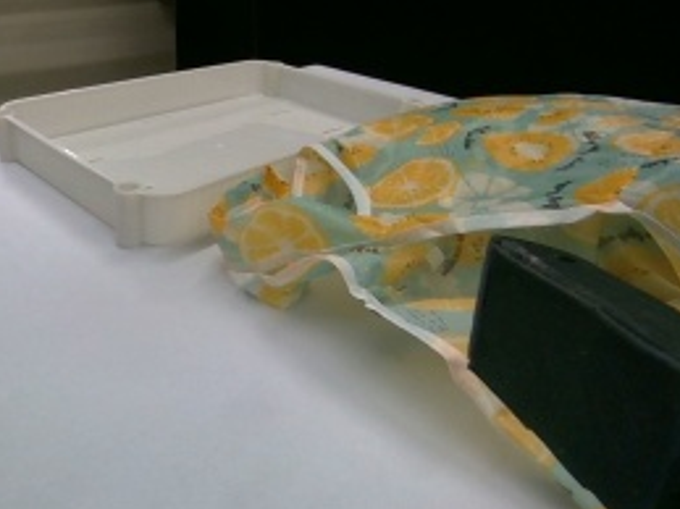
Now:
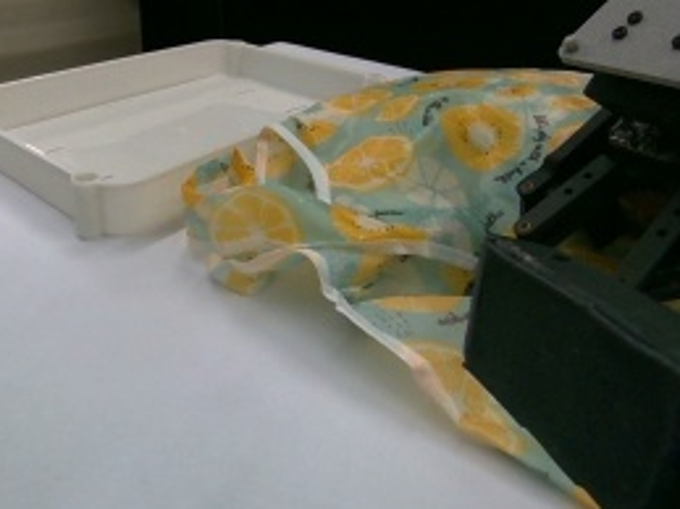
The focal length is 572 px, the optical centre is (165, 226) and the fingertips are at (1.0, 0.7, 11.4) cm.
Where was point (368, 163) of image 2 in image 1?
[411, 187]
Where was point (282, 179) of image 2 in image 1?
[319, 197]
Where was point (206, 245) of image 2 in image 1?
[238, 263]
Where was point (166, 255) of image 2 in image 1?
[203, 267]
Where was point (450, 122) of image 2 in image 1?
[492, 144]
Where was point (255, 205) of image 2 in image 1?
[277, 221]
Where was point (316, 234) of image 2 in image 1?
[339, 238]
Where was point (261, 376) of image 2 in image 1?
[293, 387]
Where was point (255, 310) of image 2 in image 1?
[290, 323]
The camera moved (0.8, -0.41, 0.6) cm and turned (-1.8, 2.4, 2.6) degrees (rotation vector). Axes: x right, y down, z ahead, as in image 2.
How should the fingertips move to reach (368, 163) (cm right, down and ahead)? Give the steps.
Same point in image 1: (411, 187)
Lens distortion: small, but the shift is too small to rely on once the turn is undone
Depth by eye ≈ 30.3 cm
Right of the camera = (x - centre x) * depth / focal length = (368 - 165) * 30.3 / 572 = 10.8 cm
Down from the camera = (y - centre y) * depth / focal length = (163 - 226) * 30.3 / 572 = -3.3 cm
From the fingertips = (right, down, depth) - fingertips = (10.8, -3.3, 30.3) - (1.0, 0.7, 11.4) = (9.8, -4.0, 18.9) cm
Would the fingertips close on that exact spot? no
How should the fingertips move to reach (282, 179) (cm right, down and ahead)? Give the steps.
Same point in image 1: (319, 197)
Lens distortion: small, but the shift is too small to rely on once the turn is undone
Depth by eye ≈ 31.7 cm
Right of the camera = (x - centre x) * depth / focal length = (282 - 165) * 31.7 / 572 = 6.5 cm
Down from the camera = (y - centre y) * depth / focal length = (179 - 226) * 31.7 / 572 = -2.6 cm
From the fingertips = (right, down, depth) - fingertips = (6.5, -2.6, 31.7) - (1.0, 0.7, 11.4) = (5.5, -3.3, 20.3) cm
Would the fingertips close on that exact spot? no
